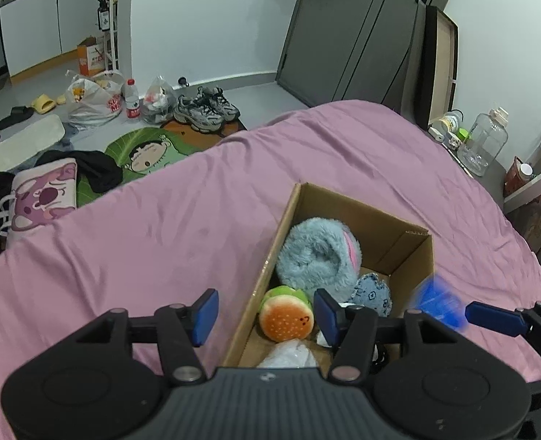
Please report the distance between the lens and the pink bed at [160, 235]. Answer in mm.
292 mm.
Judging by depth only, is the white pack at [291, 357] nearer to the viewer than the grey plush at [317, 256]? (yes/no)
Yes.
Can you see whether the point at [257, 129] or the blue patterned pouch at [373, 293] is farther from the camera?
The point at [257, 129].
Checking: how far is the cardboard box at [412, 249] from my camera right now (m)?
0.264 m.
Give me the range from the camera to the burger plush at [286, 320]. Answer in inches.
8.6 in.
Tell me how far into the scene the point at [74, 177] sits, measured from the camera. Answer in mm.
721 mm.
